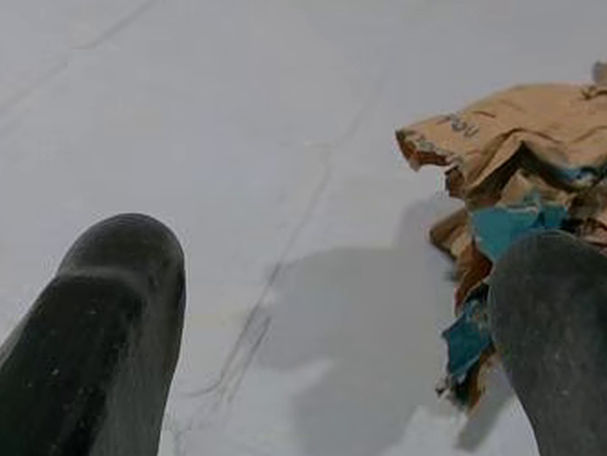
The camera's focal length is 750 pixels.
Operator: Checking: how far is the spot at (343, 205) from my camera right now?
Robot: 23.3 centimetres
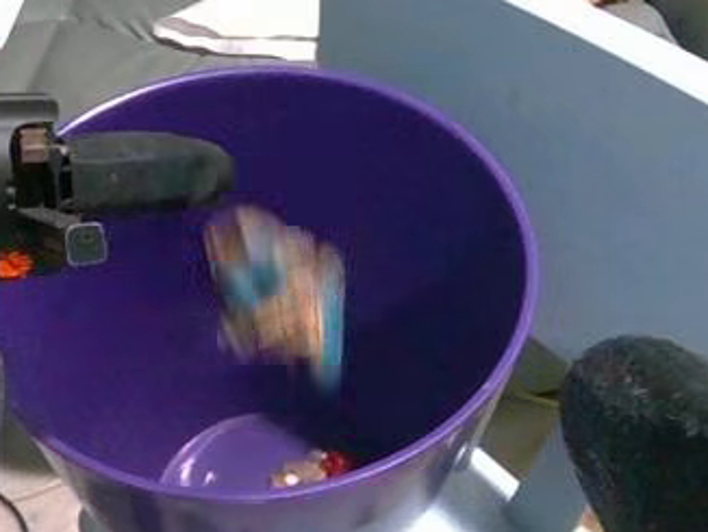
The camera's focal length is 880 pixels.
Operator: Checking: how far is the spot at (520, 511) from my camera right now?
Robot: 65.8 centimetres
